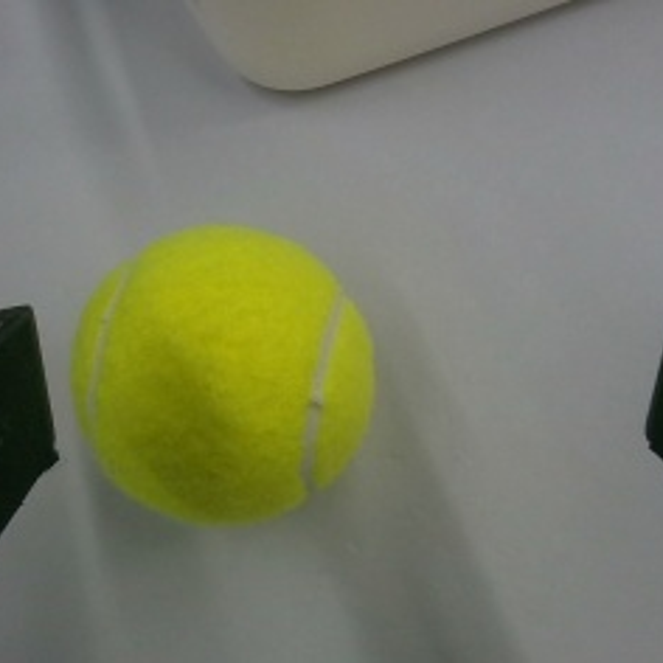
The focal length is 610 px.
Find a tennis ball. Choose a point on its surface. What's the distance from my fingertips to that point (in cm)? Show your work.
Where the fingertips would meet: pixel (353, 372), depth ≈ 11.2 cm
Tennis ball: pixel (220, 369), depth ≈ 10.9 cm
Ahead = object depth − fingertip depth = 10.9 − 11.2 = -0.3 cm
Right of the fingertips ≈ -2.4 cm
Down from the fingertips ≈ -0.1 cm
Distance = √(ahead² + right² + down²) = √((-0.3)² + (-2.4)² + (-0.1)²) = 2.4 cm
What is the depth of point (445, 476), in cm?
16.3
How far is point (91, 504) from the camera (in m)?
0.163
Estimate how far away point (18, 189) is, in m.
0.215
